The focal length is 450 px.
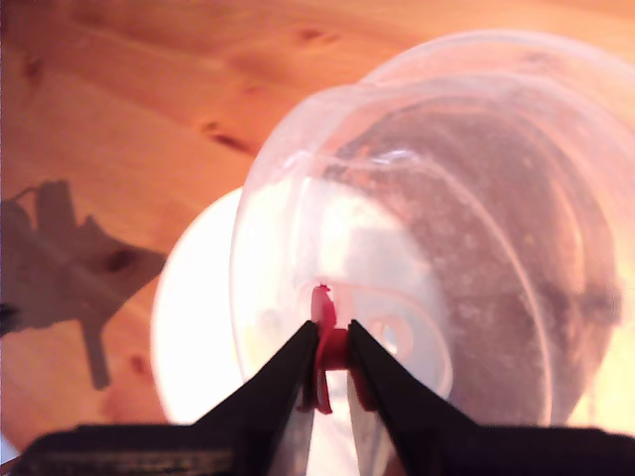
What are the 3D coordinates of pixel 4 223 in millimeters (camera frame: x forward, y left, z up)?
(431, 303, 14)

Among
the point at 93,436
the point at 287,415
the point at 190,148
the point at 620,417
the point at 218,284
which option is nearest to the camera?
the point at 93,436

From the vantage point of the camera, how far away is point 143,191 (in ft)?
1.184

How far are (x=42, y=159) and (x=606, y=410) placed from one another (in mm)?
467

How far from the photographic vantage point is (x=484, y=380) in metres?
0.242

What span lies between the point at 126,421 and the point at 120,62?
0.292 m

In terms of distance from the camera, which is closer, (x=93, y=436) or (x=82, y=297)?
(x=93, y=436)

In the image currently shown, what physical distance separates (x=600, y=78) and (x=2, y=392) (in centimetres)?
52.5

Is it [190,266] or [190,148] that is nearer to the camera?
[190,266]

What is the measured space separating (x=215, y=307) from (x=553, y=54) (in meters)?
0.257

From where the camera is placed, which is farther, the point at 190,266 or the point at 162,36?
the point at 162,36

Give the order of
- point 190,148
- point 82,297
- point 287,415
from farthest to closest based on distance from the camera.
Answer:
point 82,297 → point 190,148 → point 287,415

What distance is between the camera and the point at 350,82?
293 mm

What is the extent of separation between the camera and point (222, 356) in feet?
1.024

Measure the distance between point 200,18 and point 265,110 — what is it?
0.100 m

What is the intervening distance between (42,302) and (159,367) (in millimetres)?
147

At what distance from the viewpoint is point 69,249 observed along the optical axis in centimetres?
39.1

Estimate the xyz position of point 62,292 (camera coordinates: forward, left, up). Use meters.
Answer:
(0.392, 0.225, -0.047)

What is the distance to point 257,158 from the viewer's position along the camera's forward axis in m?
0.311

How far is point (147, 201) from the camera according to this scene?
35.8 cm

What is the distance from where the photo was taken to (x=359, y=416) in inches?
4.09

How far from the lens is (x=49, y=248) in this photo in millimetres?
402

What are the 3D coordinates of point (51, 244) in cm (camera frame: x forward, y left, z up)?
(40.1, 24.1, -0.6)
